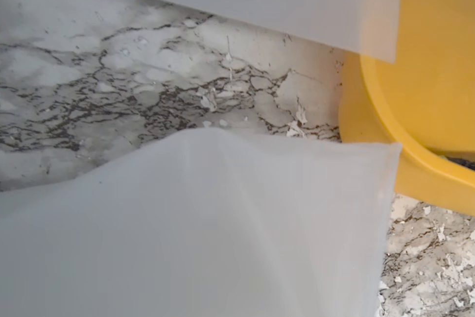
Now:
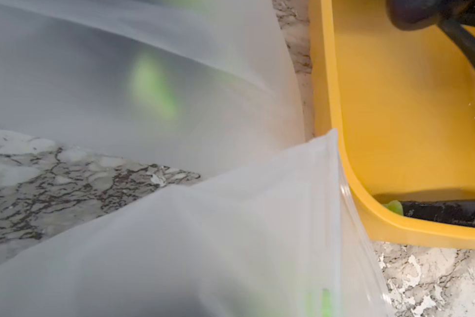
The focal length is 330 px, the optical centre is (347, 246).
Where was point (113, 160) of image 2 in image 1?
[161, 74]
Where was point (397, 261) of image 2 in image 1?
[458, 235]
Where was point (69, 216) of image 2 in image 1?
[109, 129]
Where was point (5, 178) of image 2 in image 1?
[43, 76]
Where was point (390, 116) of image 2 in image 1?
[467, 69]
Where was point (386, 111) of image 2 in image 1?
[464, 63]
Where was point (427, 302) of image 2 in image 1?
out of view
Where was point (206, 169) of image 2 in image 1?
[261, 100]
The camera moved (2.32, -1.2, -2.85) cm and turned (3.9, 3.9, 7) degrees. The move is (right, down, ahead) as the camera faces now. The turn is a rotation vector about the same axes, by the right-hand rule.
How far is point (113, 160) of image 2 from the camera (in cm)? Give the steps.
Match in image 1: (161, 74)
Lens distortion: small, but non-square pixels can throw off triangulation
Estimated depth ≈ 20.7 cm
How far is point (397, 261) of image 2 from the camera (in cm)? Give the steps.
Match in image 1: (458, 235)
Lens distortion: small
Corrected for the turn = (458, 235) rotated by (-3.9, -3.9, -7) degrees = (433, 246)
Shift in x = 433 - 397 = 36 px
Pixels from centre = 433 - 347 = 86 px
Depth = (focal length · move right - pixels from centre · move ahead) / shift = (330 · 2.32 - 86 · (-2.85)) / 36 = (765.6 - (-245.1)) / 36 = 1010.7 / 36 = 28.1 cm
